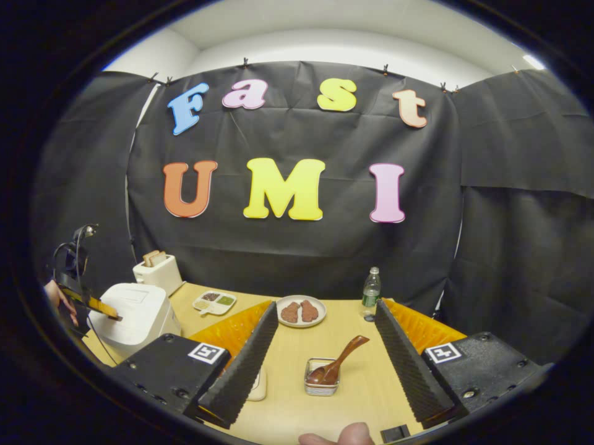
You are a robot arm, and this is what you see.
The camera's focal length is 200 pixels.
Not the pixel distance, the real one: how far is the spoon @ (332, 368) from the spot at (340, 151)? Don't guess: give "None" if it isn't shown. 940 millimeters
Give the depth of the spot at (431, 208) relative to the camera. 821 millimeters
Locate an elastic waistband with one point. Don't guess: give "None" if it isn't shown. None
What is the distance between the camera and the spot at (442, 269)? 811 millimeters
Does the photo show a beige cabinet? no
